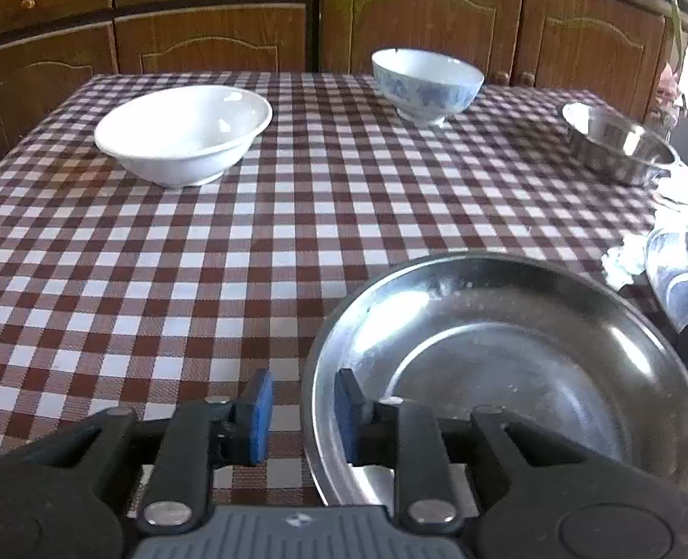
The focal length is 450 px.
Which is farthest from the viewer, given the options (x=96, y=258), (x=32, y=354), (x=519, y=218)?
(x=519, y=218)

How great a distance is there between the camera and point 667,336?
0.248 metres

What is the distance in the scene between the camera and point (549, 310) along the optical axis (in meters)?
0.256

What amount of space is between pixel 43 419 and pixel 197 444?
0.550 ft

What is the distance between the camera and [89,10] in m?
0.635

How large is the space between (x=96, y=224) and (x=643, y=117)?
1.079m

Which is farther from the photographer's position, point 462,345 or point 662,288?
point 662,288

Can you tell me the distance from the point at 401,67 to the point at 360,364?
1.373 ft

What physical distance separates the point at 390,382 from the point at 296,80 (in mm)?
492

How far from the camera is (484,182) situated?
395 mm

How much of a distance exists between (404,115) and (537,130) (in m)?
0.183

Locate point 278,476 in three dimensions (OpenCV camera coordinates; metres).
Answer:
(-0.027, 0.086, 0.182)

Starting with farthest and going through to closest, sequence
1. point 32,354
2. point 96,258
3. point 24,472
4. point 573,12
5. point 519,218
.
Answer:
point 573,12, point 519,218, point 96,258, point 32,354, point 24,472

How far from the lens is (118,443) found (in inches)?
2.94

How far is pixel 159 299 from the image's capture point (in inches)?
10.10

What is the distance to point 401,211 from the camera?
1.135ft

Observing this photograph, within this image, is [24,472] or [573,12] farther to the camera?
[573,12]

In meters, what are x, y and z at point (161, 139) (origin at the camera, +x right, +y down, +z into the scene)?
(-0.165, -0.129, 0.373)

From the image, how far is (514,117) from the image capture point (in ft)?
1.780

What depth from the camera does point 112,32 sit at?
0.669m

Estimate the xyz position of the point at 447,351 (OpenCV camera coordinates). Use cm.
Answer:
(5.8, 3.9, 24.2)

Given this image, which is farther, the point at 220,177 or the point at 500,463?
the point at 220,177

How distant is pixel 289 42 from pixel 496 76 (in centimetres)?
40.0
